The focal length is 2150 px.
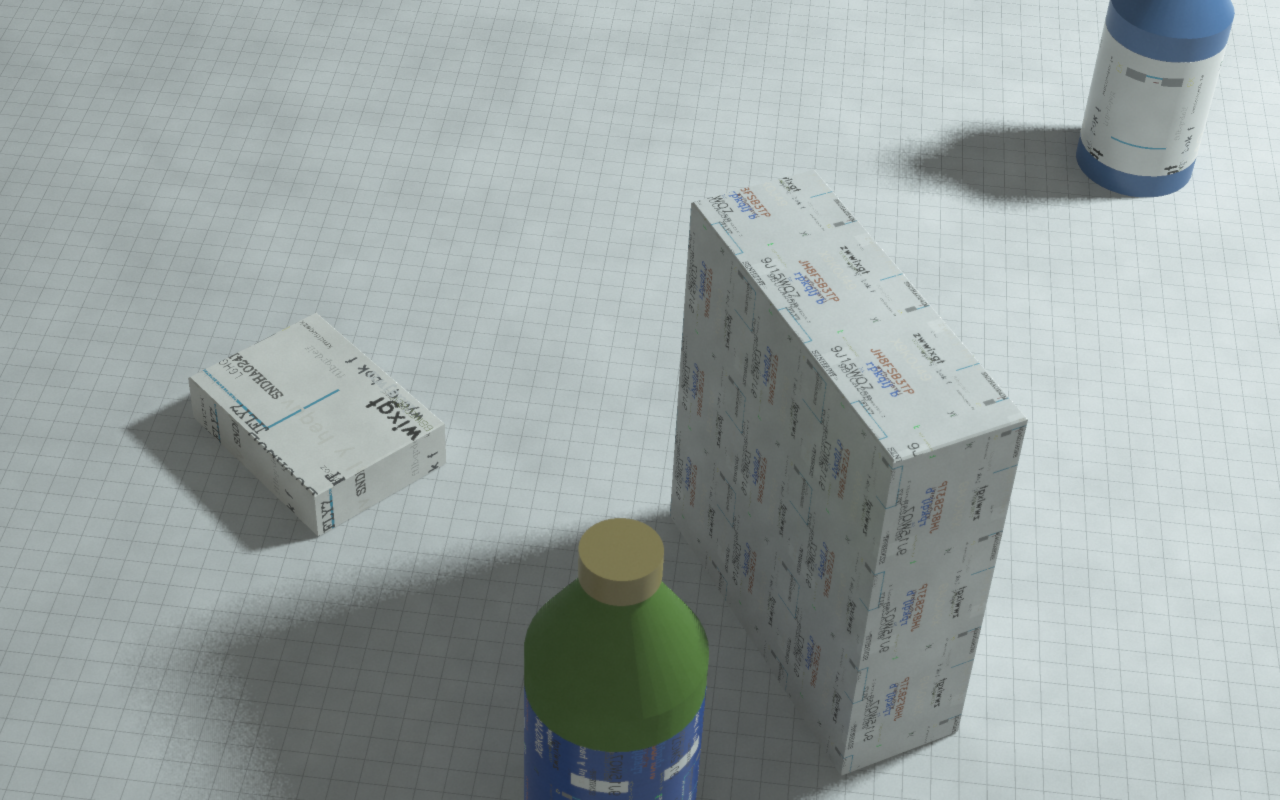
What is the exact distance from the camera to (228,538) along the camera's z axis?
0.987 meters

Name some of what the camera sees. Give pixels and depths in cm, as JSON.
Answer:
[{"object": "box", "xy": [838, 466], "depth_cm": 81.8}]

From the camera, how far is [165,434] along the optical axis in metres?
1.035

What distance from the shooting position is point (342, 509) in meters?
0.990

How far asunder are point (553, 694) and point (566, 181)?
478mm

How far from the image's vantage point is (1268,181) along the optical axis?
1.215m

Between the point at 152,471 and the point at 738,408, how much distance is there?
0.300 m

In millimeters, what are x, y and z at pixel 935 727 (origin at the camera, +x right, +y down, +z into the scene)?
(125, 139, 910)

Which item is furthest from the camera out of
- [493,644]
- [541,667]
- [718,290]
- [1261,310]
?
[1261,310]

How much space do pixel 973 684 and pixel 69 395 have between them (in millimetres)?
458

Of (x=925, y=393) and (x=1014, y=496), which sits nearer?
(x=925, y=393)

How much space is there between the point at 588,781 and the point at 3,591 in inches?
12.57

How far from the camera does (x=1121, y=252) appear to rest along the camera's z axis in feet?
3.817

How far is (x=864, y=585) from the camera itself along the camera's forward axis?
0.826 meters

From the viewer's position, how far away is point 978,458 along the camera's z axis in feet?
2.609

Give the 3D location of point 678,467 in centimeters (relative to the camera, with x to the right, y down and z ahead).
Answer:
(1.8, 3.1, 97.9)

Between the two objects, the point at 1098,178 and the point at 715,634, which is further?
the point at 1098,178

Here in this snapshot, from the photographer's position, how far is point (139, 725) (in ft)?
2.979
